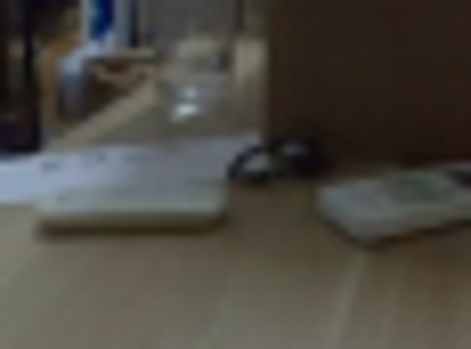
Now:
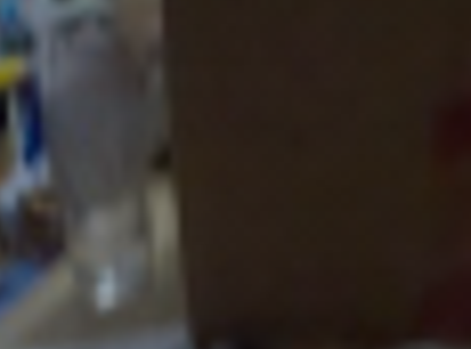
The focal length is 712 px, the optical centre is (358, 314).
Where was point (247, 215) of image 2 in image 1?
[329, 32]
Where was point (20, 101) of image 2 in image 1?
out of view
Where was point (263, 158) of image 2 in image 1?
out of view
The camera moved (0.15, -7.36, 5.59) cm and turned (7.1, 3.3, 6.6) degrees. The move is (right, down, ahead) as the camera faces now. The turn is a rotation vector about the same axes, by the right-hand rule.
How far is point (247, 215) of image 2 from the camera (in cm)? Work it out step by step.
Same point in image 1: (329, 32)
Lens distortion: too large to triangulate
Depth ≈ 44.9 cm
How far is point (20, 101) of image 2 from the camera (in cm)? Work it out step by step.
Same point in image 1: out of view, so can't triangulate
Depth ≈ 276.1 cm
